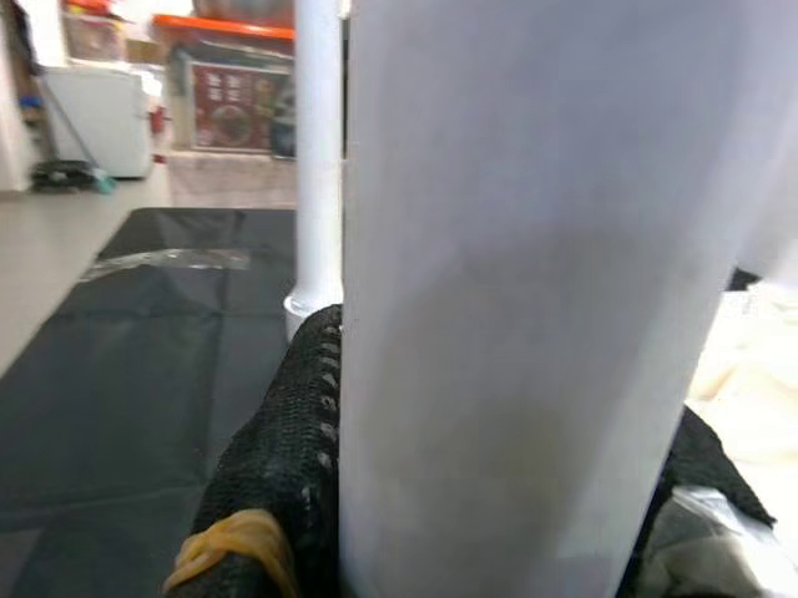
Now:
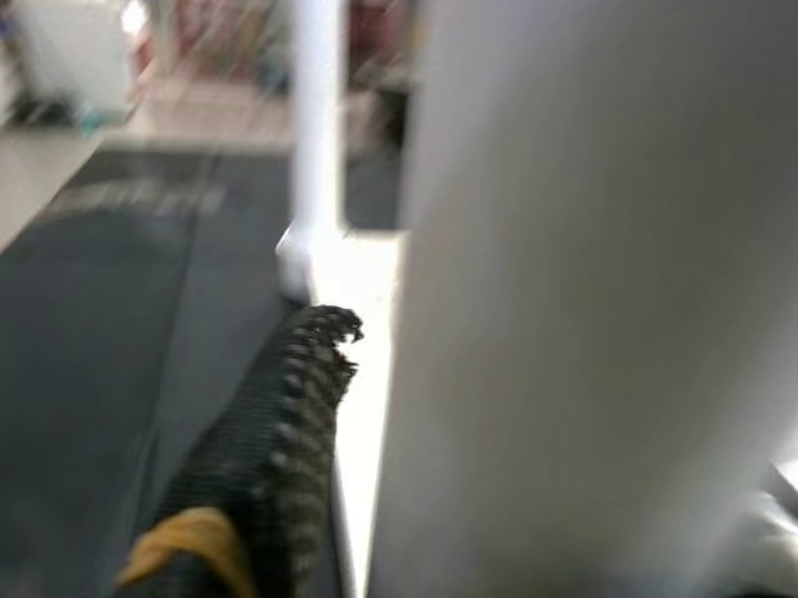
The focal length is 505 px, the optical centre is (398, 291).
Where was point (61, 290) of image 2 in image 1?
[107, 348]
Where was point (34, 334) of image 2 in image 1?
[87, 389]
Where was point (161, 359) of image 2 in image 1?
[205, 411]
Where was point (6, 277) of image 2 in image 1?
[56, 336]
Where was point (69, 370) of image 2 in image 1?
[123, 422]
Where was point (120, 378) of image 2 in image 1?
[170, 428]
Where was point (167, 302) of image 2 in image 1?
[205, 358]
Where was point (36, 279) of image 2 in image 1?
[83, 338]
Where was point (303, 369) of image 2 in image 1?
on the gripper
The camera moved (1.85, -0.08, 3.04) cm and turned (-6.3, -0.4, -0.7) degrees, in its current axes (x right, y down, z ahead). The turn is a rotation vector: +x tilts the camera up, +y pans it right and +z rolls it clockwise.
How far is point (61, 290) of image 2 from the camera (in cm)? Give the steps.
Same point in image 1: (107, 348)
Lens distortion: small
With the camera's turn undone = (107, 348) rotated by (6.3, 0.4, 0.7) degrees = (113, 289)
Parallax in x = 113 − 61 = 52 px
Pixels from centre = 113 − 398 = -285 px
Depth = (focal length × move right − pixels from centre × move ahead) ÷ parallax = (505 × 1.85 − (-285) × 3.04) ÷ 52 = (934.25 − (-866.4)) ÷ 52 = 1800.65 ÷ 52 = 34.6 cm
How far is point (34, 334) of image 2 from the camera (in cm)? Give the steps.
Same point in image 1: (87, 389)
Lens distortion: small
With the camera's turn undone = (87, 389) rotated by (6.3, 0.4, 0.7) degrees = (96, 328)
Parallax in x = 96 − 34 = 62 px
Pixels from centre = 96 − 398 = -302 px
Depth = (focal length × move right − pixels from centre × move ahead) ÷ parallax = (505 × 1.85 − (-302) × 3.04) ÷ 62 = (934.25 − (-918.08)) ÷ 62 = 1852.33 ÷ 62 = 29.9 cm
